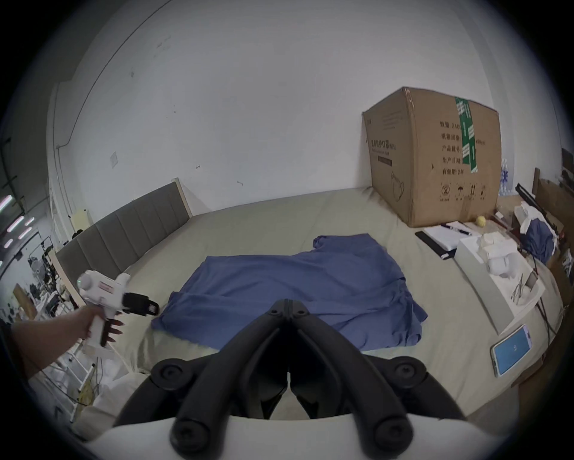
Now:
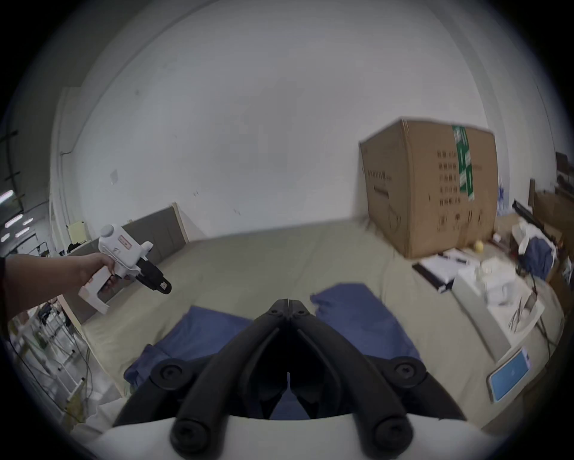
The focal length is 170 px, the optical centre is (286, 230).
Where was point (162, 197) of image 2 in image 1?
[163, 175]
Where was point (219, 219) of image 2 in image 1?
[222, 191]
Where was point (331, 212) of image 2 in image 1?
[334, 182]
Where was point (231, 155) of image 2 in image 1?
[232, 127]
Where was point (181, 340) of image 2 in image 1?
[188, 308]
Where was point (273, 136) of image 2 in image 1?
[275, 107]
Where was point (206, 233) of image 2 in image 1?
[209, 206]
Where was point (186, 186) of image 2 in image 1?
[187, 161]
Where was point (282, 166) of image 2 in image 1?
[284, 136]
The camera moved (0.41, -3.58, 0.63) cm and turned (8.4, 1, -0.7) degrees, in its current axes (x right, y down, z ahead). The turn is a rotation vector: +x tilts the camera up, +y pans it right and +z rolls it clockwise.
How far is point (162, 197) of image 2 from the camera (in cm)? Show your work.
Same point in image 1: (163, 175)
Lens distortion: too large to triangulate
Estimated depth ≈ 131.1 cm
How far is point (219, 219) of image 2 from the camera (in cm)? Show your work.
Same point in image 1: (222, 191)
Lens distortion: small
With the camera's turn undone = (222, 191) rotated by (-8.4, -1, 0.7) degrees = (220, 216)
Disparity in y = 216 − 219 = -3 px, too small to triangulate
Estimated depth ≈ 128.4 cm
